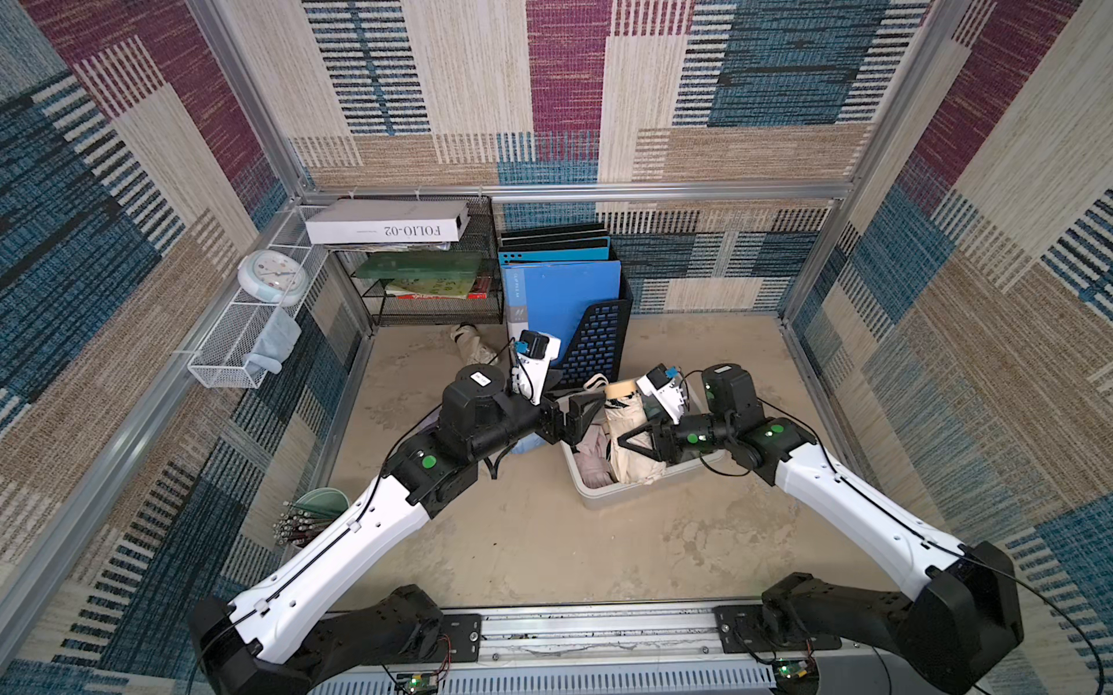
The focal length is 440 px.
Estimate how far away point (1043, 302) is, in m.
0.604
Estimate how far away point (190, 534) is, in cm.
67.3
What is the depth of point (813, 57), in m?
0.781
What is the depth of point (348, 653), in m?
0.519
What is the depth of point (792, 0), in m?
0.717
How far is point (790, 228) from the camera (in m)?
1.068
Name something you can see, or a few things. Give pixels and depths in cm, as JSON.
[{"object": "black wire shelf rack", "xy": [459, 282], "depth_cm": 104.0}, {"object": "white round clock", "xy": [277, 278], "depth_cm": 76.6}, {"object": "green pen cup", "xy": [316, 501], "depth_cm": 77.6}, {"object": "teal file folder", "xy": [596, 248], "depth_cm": 96.3}, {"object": "red and green book", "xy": [478, 288], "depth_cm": 103.9}, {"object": "green book on shelf", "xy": [388, 266], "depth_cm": 99.4}]
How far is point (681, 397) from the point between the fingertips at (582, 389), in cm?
16.1
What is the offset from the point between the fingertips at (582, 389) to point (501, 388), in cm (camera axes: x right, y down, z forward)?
-9.9, -1.2, -17.1
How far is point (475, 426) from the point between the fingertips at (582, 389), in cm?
20.6
